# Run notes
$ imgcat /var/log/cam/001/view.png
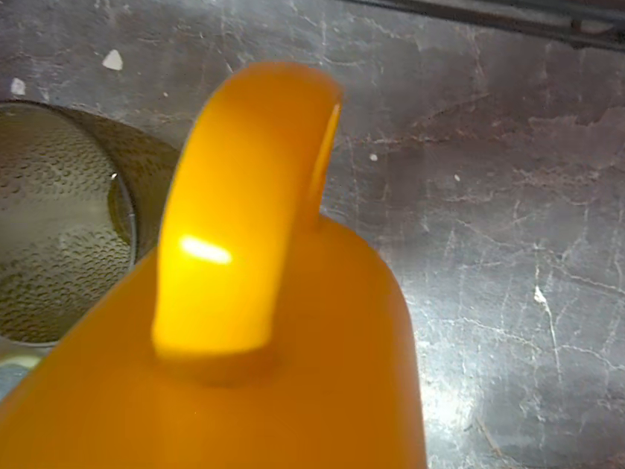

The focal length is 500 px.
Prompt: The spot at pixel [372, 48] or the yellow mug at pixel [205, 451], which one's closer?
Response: The yellow mug at pixel [205, 451]

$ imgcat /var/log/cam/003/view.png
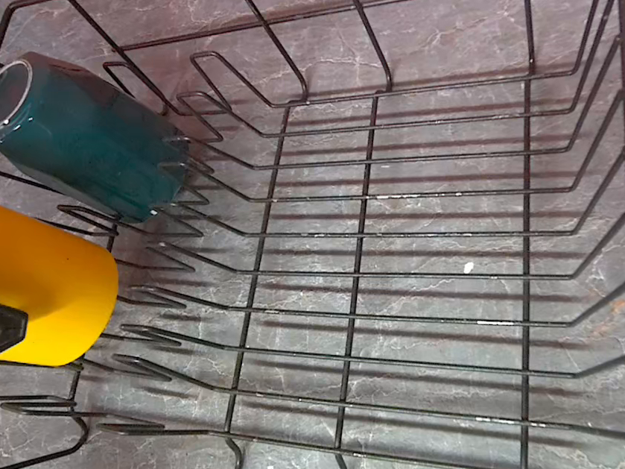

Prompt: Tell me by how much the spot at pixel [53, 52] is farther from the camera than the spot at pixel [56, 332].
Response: 28.6 cm

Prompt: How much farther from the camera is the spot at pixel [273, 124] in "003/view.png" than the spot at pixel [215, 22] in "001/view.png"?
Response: 20.1 cm

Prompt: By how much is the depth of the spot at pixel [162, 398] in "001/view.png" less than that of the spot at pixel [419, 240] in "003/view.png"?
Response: 26.7 cm

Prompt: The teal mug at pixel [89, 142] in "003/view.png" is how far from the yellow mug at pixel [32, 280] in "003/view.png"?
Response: 9.0 cm

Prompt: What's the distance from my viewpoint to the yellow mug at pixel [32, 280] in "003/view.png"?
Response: 32.6 cm

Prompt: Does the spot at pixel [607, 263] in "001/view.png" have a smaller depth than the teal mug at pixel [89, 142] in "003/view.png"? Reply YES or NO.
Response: YES

